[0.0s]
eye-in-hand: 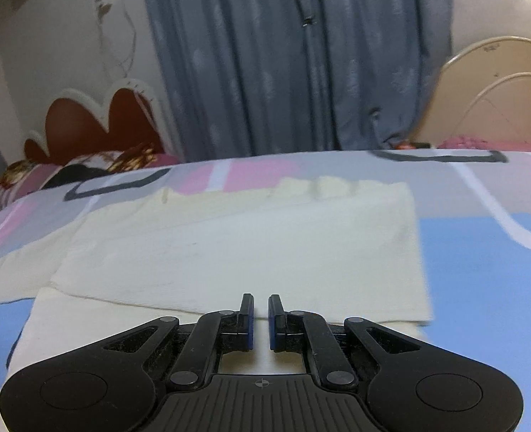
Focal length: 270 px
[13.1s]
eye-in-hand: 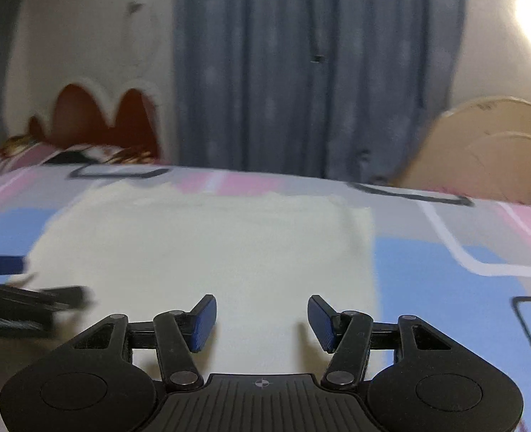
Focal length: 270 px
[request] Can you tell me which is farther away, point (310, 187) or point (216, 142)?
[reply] Depth comparison of point (310, 187) and point (216, 142): the farther is point (216, 142).
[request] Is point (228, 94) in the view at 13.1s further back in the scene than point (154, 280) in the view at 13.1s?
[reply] Yep
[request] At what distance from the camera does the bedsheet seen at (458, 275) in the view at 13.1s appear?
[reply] The depth at the bedsheet seen at (458, 275) in the view at 13.1s is 8.3in.
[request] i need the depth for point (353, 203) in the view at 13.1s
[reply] The camera's distance to point (353, 203) in the view at 13.1s comes out to 13.0in.
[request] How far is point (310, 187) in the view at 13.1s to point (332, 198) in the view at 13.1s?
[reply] The 3D distance between point (310, 187) in the view at 13.1s and point (332, 198) in the view at 13.1s comes to 2.0in.
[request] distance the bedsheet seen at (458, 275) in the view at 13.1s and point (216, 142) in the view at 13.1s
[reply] As the crow flies, the bedsheet seen at (458, 275) in the view at 13.1s to point (216, 142) in the view at 13.1s is 46.2in.
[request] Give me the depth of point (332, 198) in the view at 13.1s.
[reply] The camera is separated from point (332, 198) in the view at 13.1s by 13.1in.
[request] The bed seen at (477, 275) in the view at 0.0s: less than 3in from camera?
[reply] Nope
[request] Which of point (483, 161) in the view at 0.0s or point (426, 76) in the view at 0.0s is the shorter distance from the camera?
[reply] Measured from the camera, the closer of point (483, 161) in the view at 0.0s and point (426, 76) in the view at 0.0s is point (483, 161) in the view at 0.0s.
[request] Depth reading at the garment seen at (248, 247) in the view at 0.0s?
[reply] From the lens, the garment seen at (248, 247) in the view at 0.0s is about 8.7in away.
